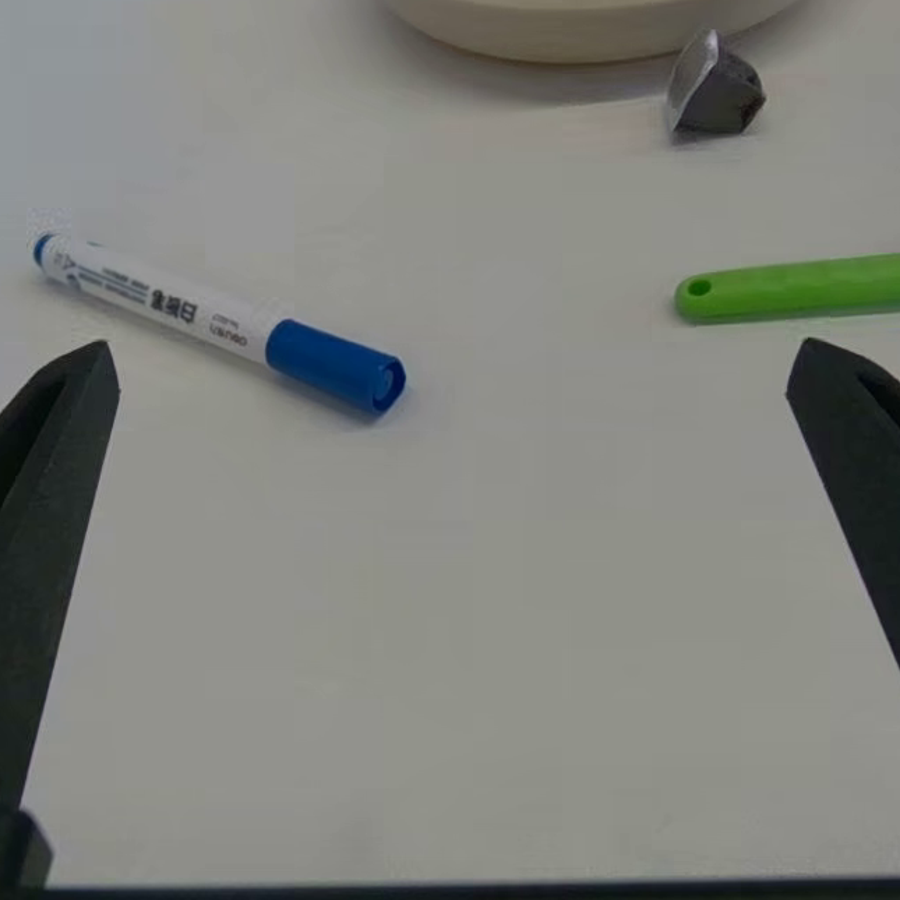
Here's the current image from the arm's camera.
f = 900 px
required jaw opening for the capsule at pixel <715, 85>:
35 mm
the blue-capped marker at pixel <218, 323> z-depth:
268 mm
